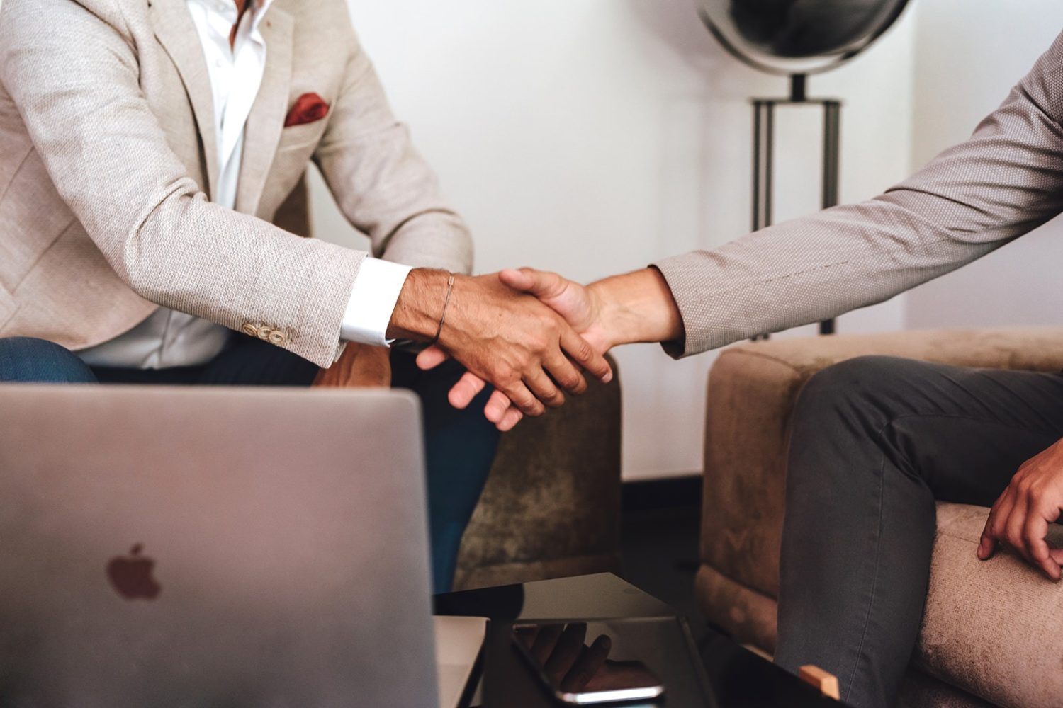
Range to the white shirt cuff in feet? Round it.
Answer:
Around 4ft.
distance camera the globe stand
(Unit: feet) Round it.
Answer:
Around 7ft.
